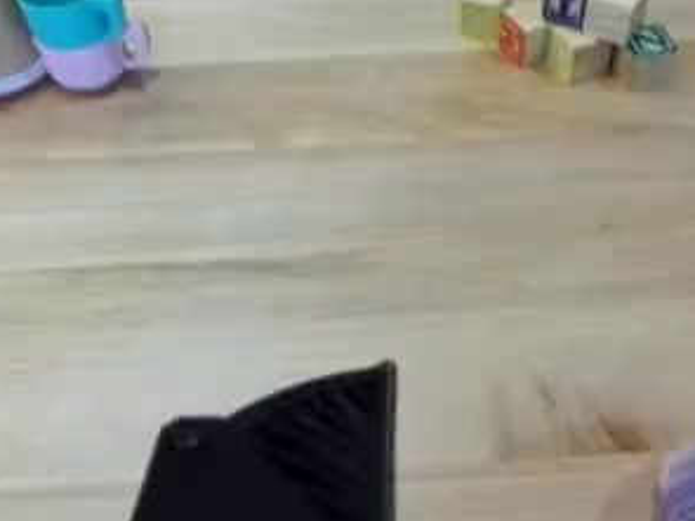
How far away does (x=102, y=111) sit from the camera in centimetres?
59.2

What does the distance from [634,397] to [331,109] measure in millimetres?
278

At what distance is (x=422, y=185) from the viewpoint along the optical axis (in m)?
0.53

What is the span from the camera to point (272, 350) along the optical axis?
0.46 meters

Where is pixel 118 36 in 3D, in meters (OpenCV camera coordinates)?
(-0.147, -0.144, 0.577)

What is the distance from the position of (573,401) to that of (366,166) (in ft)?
0.67

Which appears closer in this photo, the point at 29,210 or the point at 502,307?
the point at 502,307

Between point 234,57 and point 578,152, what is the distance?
0.25 m

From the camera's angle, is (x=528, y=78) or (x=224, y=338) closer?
(x=224, y=338)

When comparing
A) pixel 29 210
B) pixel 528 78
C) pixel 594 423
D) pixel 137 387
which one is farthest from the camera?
pixel 528 78

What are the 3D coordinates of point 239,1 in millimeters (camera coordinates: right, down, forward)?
(-80, -194, 666)

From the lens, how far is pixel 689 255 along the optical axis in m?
0.47

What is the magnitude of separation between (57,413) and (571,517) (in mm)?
259

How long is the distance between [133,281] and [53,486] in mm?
126

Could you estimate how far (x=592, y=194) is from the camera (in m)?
0.51

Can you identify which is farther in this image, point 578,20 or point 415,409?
point 578,20

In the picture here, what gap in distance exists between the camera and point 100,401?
0.44 m

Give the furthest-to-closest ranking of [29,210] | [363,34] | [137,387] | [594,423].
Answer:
[363,34] > [29,210] > [137,387] > [594,423]

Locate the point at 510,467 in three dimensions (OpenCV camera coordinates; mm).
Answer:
(78, 99, 401)

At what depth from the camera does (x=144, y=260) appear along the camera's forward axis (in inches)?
19.83

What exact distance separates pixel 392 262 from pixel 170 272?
126mm

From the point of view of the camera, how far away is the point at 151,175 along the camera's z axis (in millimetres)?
549

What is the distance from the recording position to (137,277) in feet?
1.62
